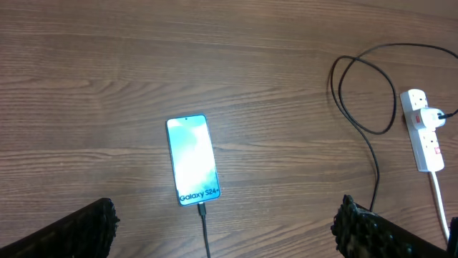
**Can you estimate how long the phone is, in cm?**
~15.5 centimeters

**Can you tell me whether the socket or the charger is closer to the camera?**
the charger

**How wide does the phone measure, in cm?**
~7.6 centimeters

